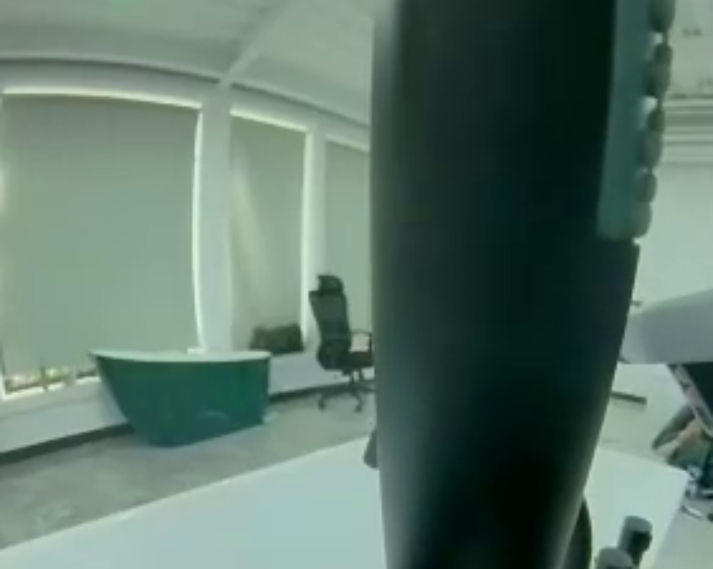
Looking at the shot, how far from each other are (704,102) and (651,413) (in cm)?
274.1

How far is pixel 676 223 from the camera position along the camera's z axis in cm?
319.6

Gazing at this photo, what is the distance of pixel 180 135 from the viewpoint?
3.42m

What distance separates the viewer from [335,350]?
3595 millimetres

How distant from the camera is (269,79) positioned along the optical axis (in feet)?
11.31

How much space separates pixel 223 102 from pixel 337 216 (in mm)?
1526

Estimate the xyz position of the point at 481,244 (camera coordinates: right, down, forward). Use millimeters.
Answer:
(22, -8, 68)

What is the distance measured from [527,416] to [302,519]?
2.298 feet

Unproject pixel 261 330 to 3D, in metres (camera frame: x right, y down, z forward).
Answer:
(-0.908, 0.405, 3.732)

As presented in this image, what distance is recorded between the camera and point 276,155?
12.802ft

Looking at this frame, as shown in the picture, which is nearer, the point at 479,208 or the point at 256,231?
the point at 479,208

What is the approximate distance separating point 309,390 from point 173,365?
168.0cm

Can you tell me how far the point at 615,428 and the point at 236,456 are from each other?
302.6cm

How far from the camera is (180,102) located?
338.0 cm

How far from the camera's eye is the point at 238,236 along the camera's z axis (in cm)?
367.1

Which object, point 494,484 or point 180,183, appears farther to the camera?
point 180,183

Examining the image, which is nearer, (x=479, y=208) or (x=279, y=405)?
(x=479, y=208)

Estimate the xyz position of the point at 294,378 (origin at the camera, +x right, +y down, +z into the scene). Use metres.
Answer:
(-0.630, 0.892, 3.764)

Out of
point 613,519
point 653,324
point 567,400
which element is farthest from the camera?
point 613,519

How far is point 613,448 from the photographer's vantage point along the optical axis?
2.19m

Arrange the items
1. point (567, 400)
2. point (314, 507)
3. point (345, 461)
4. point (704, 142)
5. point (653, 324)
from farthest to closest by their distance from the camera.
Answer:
point (704, 142) > point (345, 461) > point (314, 507) > point (653, 324) > point (567, 400)

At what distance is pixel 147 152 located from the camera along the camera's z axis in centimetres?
325.0

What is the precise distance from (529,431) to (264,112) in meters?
4.17
